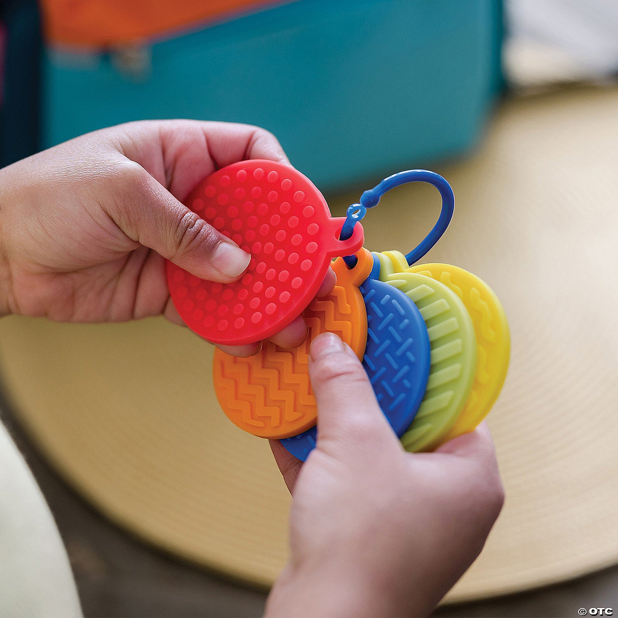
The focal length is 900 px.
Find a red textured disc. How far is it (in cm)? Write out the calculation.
Location: (270, 244)
Edge pixels: (217, 341), (298, 172)
Span in pixels = sqrt((298 - 217)^2 + (341 - 172)^2) = 187 px
True span ≈ 6.4 cm
Distance = focal length * true span / span in pixels = 900 * 6.4 / 187 = 30.8 cm
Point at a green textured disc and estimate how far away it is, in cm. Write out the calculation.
Location: (443, 353)
Edge pixels: (399, 253), (440, 443)
Span in pixels = sqrt((440 - 399)^2 + (443 - 253)^2) = 194 px
True span ≈ 6.0 cm
Distance = focal length * true span / span in pixels = 900 * 6.0 / 194 = 27.8 cm
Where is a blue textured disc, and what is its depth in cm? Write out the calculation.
Location: (387, 358)
Edge pixels: (303, 459), (409, 298)
Span in pixels = sqrt((409 - 303)^2 + (459 - 298)^2) = 193 px
True span ≈ 6.0 cm
Distance = focal length * true span / span in pixels = 900 * 6.0 / 193 = 28.0 cm
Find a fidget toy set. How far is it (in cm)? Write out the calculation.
Location: (367, 308)
Edge pixels: (186, 204), (498, 392)
Span in pixels = sqrt((498 - 186)^2 + (392 - 204)^2) = 364 px
True span ≈ 11.9 cm
Distance = focal length * true span / span in pixels = 900 * 11.9 / 364 = 29.4 cm
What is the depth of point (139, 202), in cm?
31.5
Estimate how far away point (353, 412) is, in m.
0.265
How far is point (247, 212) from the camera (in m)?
0.318
